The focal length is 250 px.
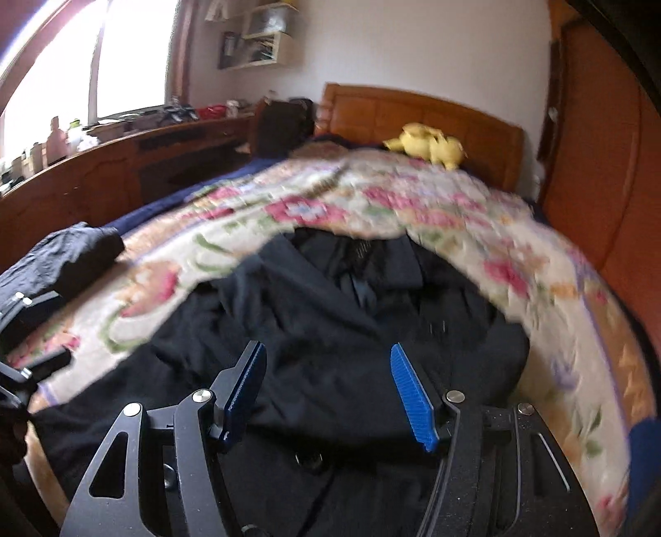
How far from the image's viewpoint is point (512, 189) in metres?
1.32

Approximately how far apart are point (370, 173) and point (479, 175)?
33.44 inches

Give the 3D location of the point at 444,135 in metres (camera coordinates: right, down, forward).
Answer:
(0.757, -0.945, 1.330)

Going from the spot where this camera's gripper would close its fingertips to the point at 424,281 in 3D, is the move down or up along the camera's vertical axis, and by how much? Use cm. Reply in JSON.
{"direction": "up", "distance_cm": 3.6}

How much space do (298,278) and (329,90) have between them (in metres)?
1.73

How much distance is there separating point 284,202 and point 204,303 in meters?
0.43

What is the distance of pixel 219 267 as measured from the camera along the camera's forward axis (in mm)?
417

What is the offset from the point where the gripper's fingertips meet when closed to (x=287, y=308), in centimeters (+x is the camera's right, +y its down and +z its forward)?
(-5.5, 0.1, 20.7)

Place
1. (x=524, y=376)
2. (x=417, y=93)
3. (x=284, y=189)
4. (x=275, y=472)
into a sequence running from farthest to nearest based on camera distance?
(x=417, y=93) → (x=284, y=189) → (x=524, y=376) → (x=275, y=472)

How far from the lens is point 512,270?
51.0cm

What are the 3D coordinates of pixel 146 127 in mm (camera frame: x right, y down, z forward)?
(-1078, -912, 1007)

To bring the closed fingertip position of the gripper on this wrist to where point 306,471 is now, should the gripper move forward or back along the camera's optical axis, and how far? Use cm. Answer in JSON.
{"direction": "forward", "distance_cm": 4.3}

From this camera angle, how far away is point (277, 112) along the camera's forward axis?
108.0 cm

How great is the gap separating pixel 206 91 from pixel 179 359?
2055 mm

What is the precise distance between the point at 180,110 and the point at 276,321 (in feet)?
5.22

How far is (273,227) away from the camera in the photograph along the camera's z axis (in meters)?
0.55

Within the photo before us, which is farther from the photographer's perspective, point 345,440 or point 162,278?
point 162,278

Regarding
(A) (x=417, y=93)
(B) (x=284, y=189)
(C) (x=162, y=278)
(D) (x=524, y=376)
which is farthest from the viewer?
(A) (x=417, y=93)

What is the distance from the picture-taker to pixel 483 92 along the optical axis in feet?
3.68

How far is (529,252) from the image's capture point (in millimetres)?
587

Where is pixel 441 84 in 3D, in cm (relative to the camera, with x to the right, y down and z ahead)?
(77.4, -133.1, 120.8)

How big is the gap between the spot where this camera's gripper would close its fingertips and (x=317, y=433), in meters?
0.12

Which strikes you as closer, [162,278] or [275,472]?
[275,472]

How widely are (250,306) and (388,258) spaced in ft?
0.86

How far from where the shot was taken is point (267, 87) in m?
1.58

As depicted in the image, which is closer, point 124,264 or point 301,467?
point 301,467

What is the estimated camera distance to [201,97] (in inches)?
53.62
